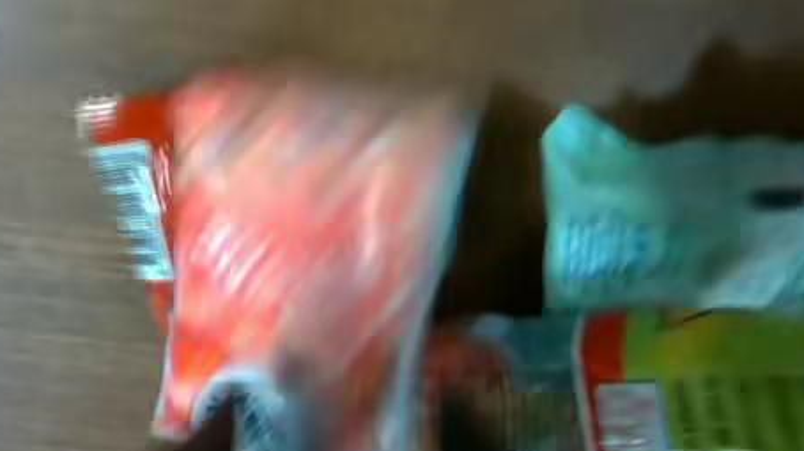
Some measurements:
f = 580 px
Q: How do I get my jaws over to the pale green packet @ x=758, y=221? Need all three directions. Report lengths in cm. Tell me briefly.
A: Move 8.2 centimeters to the right, 2.1 centimeters up and 2.8 centimeters forward.
